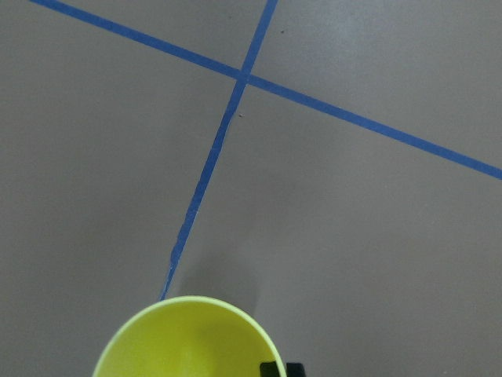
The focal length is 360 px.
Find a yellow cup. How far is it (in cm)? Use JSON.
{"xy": [189, 335], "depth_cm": 22.1}
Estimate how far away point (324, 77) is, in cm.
37.2
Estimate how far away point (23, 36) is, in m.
0.359
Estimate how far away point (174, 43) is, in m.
0.366
